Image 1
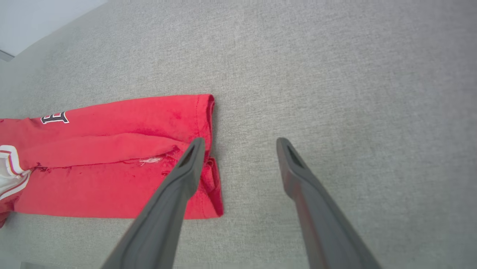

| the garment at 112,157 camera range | 8.3 in |
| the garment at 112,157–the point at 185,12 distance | 8.8 in |
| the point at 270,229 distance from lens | 6.6 in |
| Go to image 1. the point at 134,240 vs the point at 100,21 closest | The point at 134,240 |
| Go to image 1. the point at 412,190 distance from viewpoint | 5.6 in |
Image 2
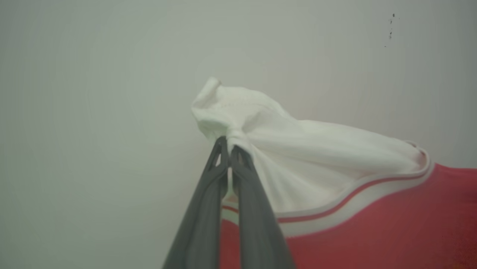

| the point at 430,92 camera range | 14.0 in |
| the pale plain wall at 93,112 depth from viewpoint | 10.5 in |
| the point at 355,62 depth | 12.9 in |
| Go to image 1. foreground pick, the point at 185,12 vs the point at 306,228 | The point at 306,228 |
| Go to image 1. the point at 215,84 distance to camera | 8.2 in |
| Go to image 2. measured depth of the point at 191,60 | 11.8 in |
